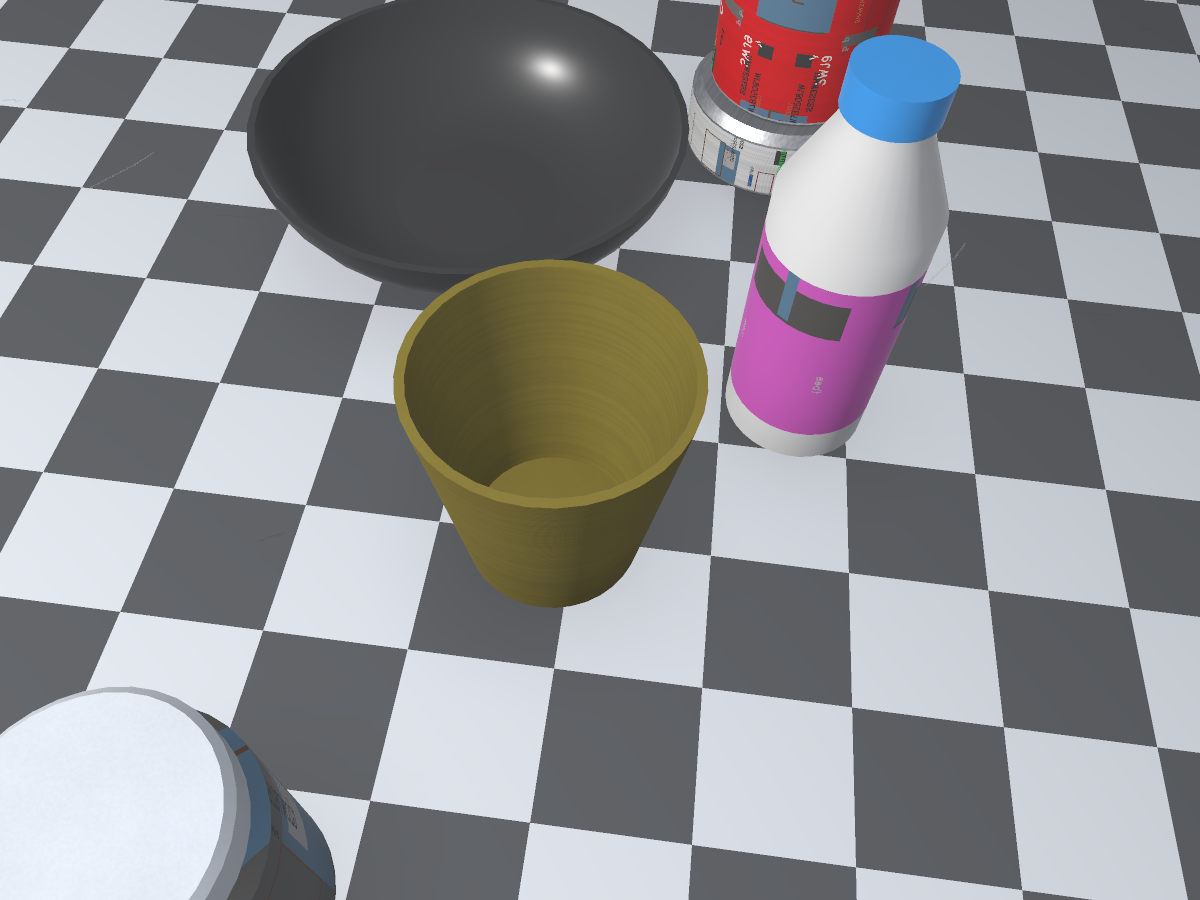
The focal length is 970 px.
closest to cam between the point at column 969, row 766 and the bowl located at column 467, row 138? The point at column 969, row 766.
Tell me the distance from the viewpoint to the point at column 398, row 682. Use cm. Approximately 31.6 centimeters.
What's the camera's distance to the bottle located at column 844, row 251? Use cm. The depth is 28.4 centimeters.
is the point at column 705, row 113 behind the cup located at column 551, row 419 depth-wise yes
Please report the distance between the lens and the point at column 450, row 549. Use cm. Depth: 34.4 centimeters.
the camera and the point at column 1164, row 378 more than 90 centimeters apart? no
